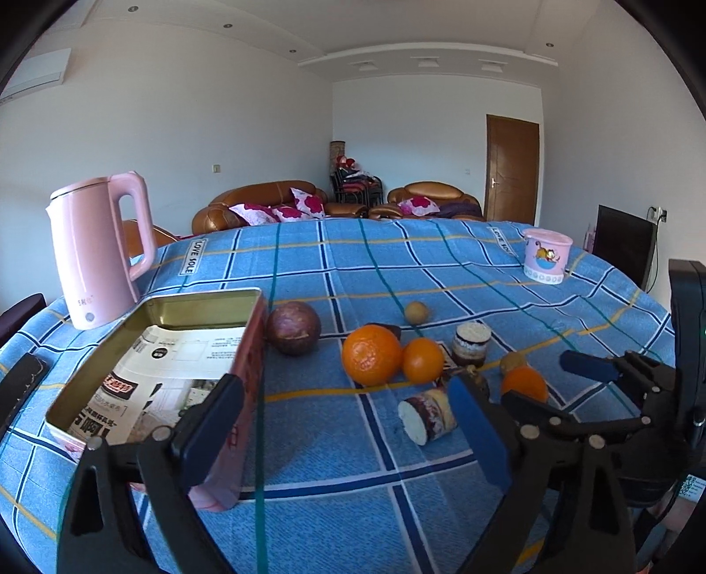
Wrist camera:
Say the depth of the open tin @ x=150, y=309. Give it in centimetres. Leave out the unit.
25.1

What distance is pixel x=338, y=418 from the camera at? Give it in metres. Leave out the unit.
0.172

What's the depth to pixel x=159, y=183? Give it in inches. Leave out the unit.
70.9

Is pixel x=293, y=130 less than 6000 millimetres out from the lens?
Yes.

